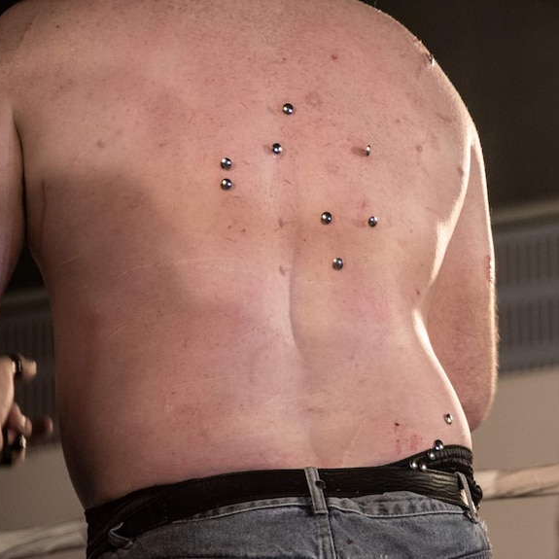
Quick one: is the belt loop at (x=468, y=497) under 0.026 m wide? yes
